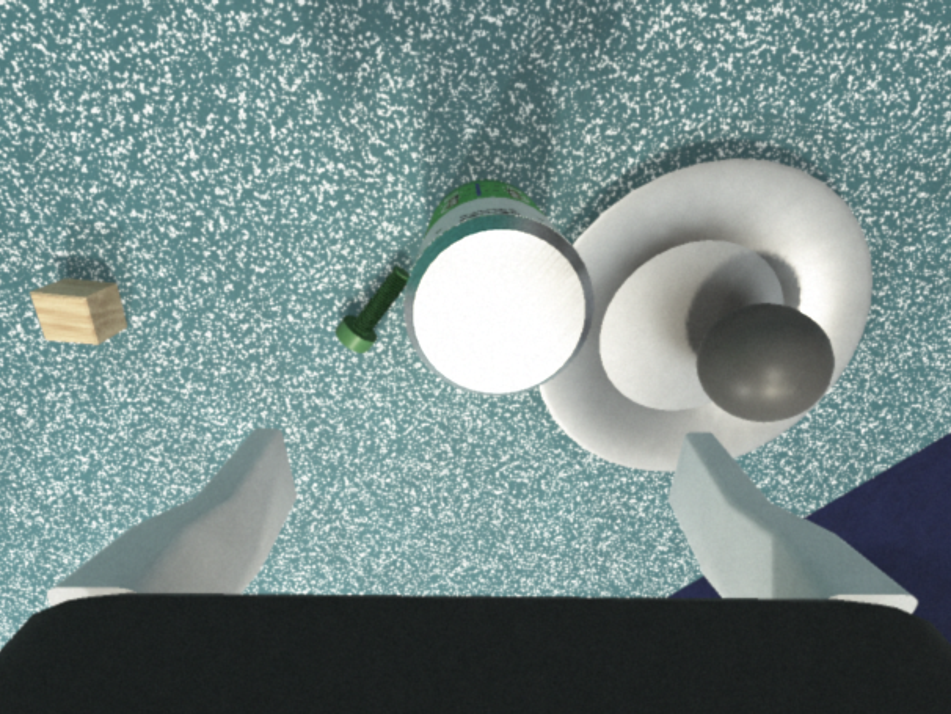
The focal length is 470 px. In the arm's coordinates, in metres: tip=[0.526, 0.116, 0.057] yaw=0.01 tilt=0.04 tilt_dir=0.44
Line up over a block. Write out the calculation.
Block: at (79, 311)
Going straight down, the gripper lands at: (477, 367)
Offset right in the picture ≈ -0.210 m
Offset up in the picture ≈ -0.013 m (as if seen from straight overhead; perspective puts the point's pixel above the landing spot)
Picture right, in the arm's axes = (cos(yaw), sin(yaw)) = (cos(0.01), sin(0.01)) = (1.000, 0.010)
Picture up, in the arm's axes = (-sin(yaw), cos(yaw)) = (-0.010, 1.000)
Move = offset right * picture right + offset up * picture up = -0.210 * (1.000, 0.010) + (-0.013) * (-0.010, 1.000) = (-0.210, -0.015) m
Goal = tip + move = (0.526, 0.116) + (-0.210, -0.015) = (0.316, 0.101) m
Distance to move = sqrt((-0.210)^2 + (-0.015)^2) = 0.211 m
Lined up to begin with (within 0.02 m)? 0.211 >= 0.02, so no
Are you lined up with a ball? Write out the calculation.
Ball: at (765, 363)
Going straight down, the gripper lands at: (477, 367)
Offset right in the picture ≈ 0.145 m
Offset up in the picture ≈ -0.027 m
Picture right, in the arm's axes = (cos(yaw), sin(yaw)) = (cos(0.01), sin(0.01)) = (1.000, 0.010)
Picture up, in the arm's axes = (-sin(yaw), cos(yaw)) = (-0.010, 1.000)
Move = offset right * picture right + offset up * picture up = 0.145 * (1.000, 0.010) + (-0.027) * (-0.010, 1.000) = (0.145, -0.026) m
Goal = tip + move = (0.526, 0.116) + (0.145, -0.026) = (0.671, 0.090) m
Distance to move = sqrt(0.145^2 + (-0.026)^2) = 0.147 m
Lined up (within 0.02 m)? 0.147 >= 0.02, so no
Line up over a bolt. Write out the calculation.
Bolt: at (363, 325)
Going straight down, the gripper lands at: (477, 367)
Offset right in the picture ≈ -0.063 m
Offset up in the picture ≈ -0.025 m (as if seen from straight overhead; perspective puts the point's pixel above the landing spot)
Picture right, in the arm's axes = (cos(yaw), sin(yaw)) = (cos(0.01), sin(0.01)) = (1.000, 0.010)
Picture up, in the arm's axes = (-sin(yaw), cos(yaw)) = (-0.010, 1.000)
Move = offset right * picture right + offset up * picture up = -0.063 * (1.000, 0.010) + (-0.025) * (-0.010, 1.000) = (-0.063, -0.026) m
Goal = tip + move = (0.526, 0.116) + (-0.063, -0.026) = (0.463, 0.090) m
Distance to move = sqrt((-0.063)^2 + (-0.026)^2) = 0.068 m
Lined up to begin with (within 0.02 m)? 0.068 >= 0.02, so no
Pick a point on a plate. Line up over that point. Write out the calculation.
Plate: at (688, 281)
Going straight down, the gripper lands at: (477, 367)
Offset right in the picture ≈ 0.127 m
Offset up in the picture ≈ -0.003 m
Picture right, in the arm's axes = (cos(yaw), sin(yaw)) = (cos(0.01), sin(0.01)) = (1.000, 0.010)
Picture up, in the arm's axes = (-sin(yaw), cos(yaw)) = (-0.010, 1.000)
Move = offset right * picture right + offset up * picture up = 0.127 * (1.000, 0.010) + (-0.003) * (-0.010, 1.000) = (0.127, -0.002) m
Goal = tip + move = (0.526, 0.116) + (0.127, -0.002) = (0.653, 0.114) m
Distance to move = sqrt(0.127^2 + (-0.002)^2) = 0.127 m
Lined up to begin with (within 0.02 m)? 0.127 >= 0.02, so no
